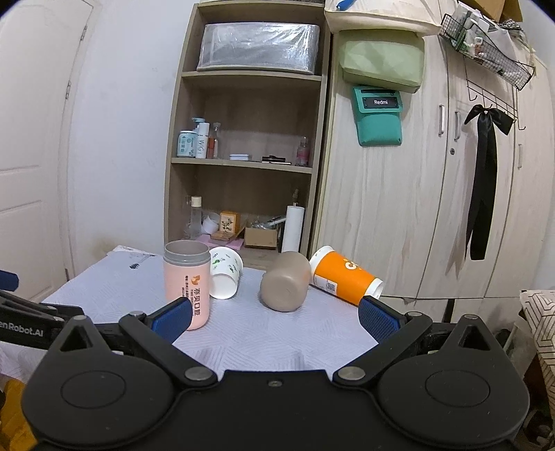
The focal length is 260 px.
Query: Depth reading at the white paper cup at 225,278, in cm?
Result: About 41.1 cm
Query: what is distance of pixel 120,104 to the camera
Give it in cm.
Result: About 103.8 cm
Query: Give a pixel on an orange cup, and its distance along the optical axis in cm.
Result: 342,276, 45.1 cm
Query: Locate an upright pink cup and estimate the distance from the camera (cm).
Result: 187,284, 29.7 cm
